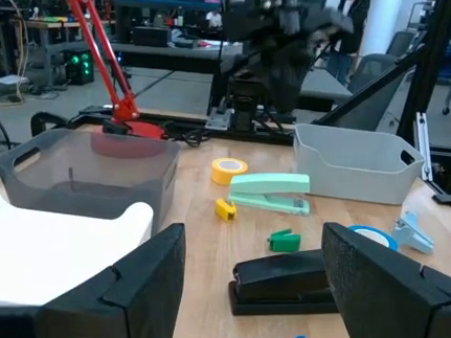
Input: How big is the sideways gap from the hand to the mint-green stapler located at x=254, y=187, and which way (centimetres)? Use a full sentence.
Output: The lateral offset of the mint-green stapler located at x=254, y=187 from the gripper fingertips is 3.6 cm to the right.
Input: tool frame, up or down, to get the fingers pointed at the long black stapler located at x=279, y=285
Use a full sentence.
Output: To aim directly at the long black stapler located at x=279, y=285, the end effector must shift, in its own frame, down.
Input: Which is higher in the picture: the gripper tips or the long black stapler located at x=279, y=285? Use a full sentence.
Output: The gripper tips are higher in the picture.
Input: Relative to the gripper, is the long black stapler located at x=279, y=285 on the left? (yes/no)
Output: No.
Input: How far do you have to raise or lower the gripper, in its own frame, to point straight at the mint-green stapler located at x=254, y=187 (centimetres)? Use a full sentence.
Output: The up/down move of the end effector in its own frame that lines it up with the mint-green stapler located at x=254, y=187 is 12.6 cm down.
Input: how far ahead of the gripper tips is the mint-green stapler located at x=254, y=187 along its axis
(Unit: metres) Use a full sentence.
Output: The forward distance from the fingertips along the gripper's pointing direction to the mint-green stapler located at x=254, y=187 is 0.350 m.
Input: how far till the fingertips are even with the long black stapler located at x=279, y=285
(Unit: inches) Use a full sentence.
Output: The long black stapler located at x=279, y=285 lies ahead of the gripper tips, along the gripper axis, by 6.2 in.
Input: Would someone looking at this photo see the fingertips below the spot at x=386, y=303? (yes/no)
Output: No.
